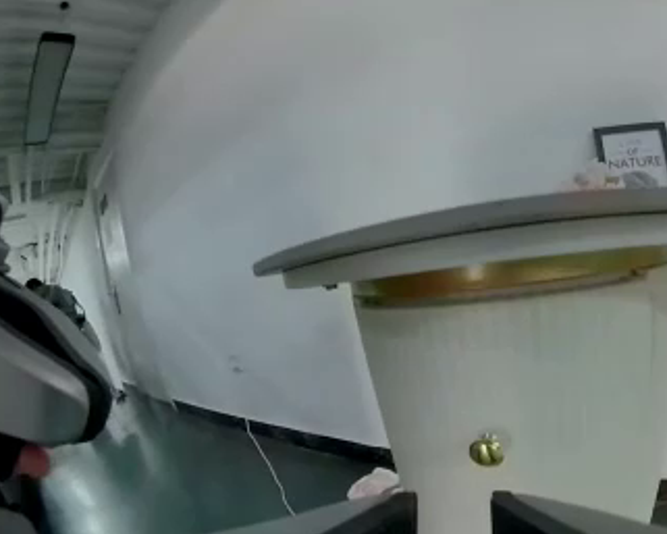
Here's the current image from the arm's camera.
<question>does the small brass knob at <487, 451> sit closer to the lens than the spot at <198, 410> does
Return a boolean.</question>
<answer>True</answer>
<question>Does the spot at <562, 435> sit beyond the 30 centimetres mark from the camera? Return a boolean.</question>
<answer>False</answer>
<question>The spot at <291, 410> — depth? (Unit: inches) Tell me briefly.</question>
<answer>In this image, the depth of the spot at <291, 410> is roughly 53.4 inches.</answer>
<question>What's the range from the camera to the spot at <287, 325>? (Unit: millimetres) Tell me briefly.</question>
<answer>The spot at <287, 325> lies at roughly 1251 millimetres from the camera.</answer>
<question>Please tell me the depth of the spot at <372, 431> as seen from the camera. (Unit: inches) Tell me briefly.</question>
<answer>The spot at <372, 431> sits 41.0 inches from the camera.</answer>
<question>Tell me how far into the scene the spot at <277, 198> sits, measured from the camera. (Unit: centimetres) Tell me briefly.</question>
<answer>Measured from the camera, the spot at <277, 198> is 118.4 centimetres away.</answer>
